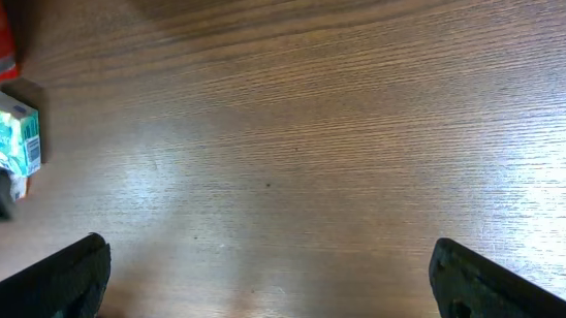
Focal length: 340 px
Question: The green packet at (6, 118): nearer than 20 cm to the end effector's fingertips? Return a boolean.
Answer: false

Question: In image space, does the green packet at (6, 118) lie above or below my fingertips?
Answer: above

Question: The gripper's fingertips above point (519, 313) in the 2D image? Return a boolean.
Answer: true

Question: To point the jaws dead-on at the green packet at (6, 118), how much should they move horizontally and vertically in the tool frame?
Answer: left by 25.0 cm, down by 4.8 cm

